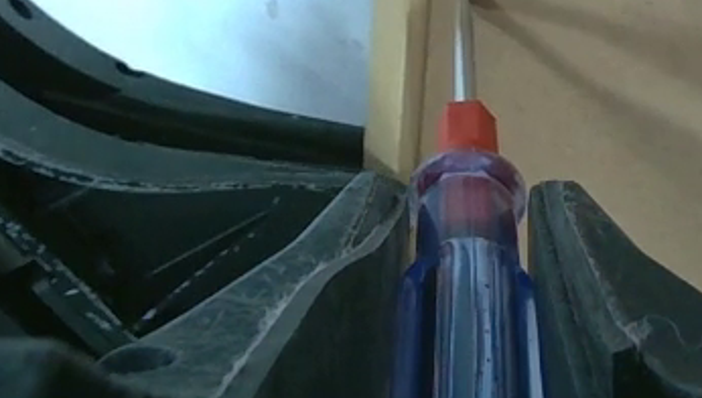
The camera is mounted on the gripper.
Estimate the distance between the camera and the screwdriver. Answer in centimeters.
Roughly 12.0 cm

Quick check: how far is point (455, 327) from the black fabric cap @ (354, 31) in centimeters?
No black fabric cap in this image

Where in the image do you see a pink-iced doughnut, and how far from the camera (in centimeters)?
Not visible

